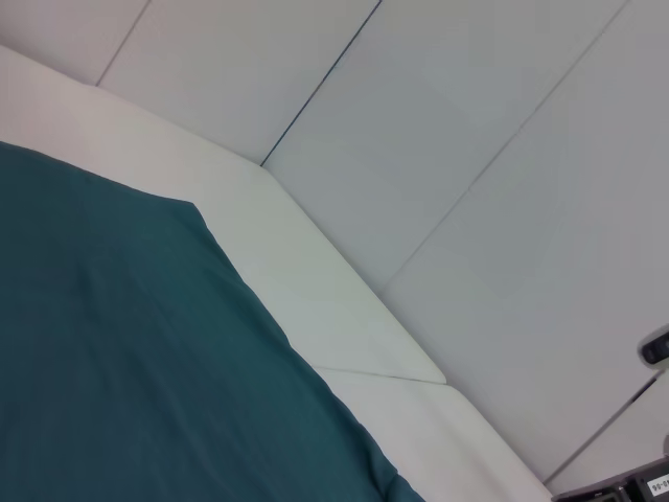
What's the distance from my viewpoint to the spot at pixel x=486, y=355?
Around 0.951 m.
how far between the spot at pixel x=248, y=82 and the spot at pixel x=523, y=50
My estimate is 0.458 m.
Can you estimate how far the spot at pixel x=268, y=64 is from the spot at pixel x=375, y=331?
approx 0.512 m
What's the camera depth reading for the spot at pixel x=31, y=175?
Looks like 0.602 m.
Any idea how far the spot at pixel x=31, y=175 is from the spot at pixel x=486, y=355?
It comes to 0.660 m.
I wonder if the spot at pixel x=375, y=331 is further away from the camera than the spot at pixel x=268, y=64.
No
